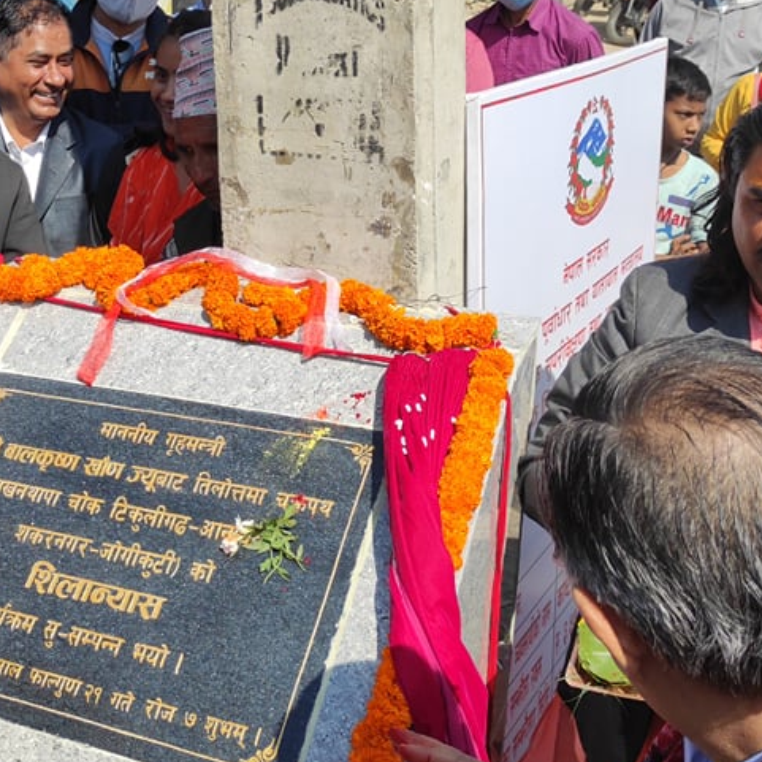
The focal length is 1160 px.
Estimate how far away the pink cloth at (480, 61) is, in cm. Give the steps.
Opposite edges: (472, 31), (473, 94)
Actual span ~ 22.3 cm
Span in pixels = sqrt((473 - 472)**2 + (94 - 31)**2) = 63 px
Distance = focal length * actual span / span in pixels = 1160 * 22.3 / 63 = 410.6 cm
